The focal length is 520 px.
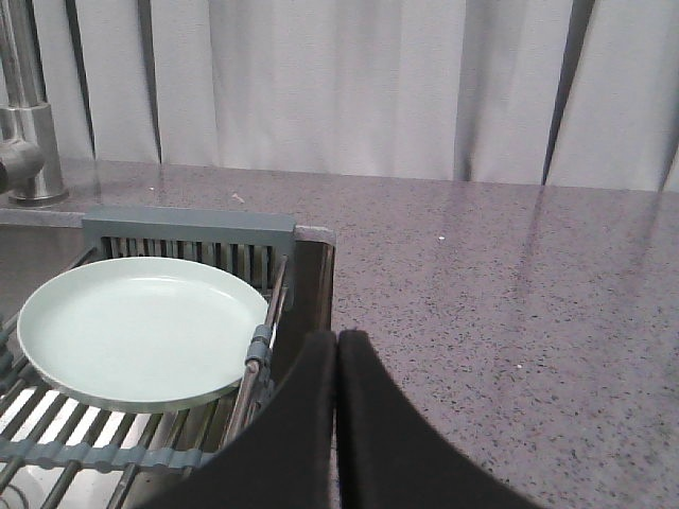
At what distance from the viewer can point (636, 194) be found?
0.625 meters

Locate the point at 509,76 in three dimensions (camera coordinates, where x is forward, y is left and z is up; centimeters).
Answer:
(59.4, -18.6, 19.4)

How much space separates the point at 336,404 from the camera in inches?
3.74

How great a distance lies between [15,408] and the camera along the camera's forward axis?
0.360m

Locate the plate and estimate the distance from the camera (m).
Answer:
(139, 332), 0.408 m

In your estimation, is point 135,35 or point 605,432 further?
point 135,35

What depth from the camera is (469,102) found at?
62.2 centimetres

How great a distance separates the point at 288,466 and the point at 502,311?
0.324 meters

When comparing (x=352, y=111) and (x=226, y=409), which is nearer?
(x=226, y=409)

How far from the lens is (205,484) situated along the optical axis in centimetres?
6.1

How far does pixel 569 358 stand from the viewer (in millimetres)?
318

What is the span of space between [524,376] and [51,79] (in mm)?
615

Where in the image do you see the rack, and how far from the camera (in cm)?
(192, 244), 48.5 cm

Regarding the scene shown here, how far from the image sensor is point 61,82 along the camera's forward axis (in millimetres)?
614

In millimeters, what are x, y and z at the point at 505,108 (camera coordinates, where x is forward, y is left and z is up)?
(608, -186, 161)

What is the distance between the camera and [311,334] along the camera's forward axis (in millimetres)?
111

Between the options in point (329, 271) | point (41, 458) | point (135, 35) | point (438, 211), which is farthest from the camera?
point (135, 35)

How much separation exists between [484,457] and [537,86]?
476mm

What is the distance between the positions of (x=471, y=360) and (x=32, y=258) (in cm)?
43.5
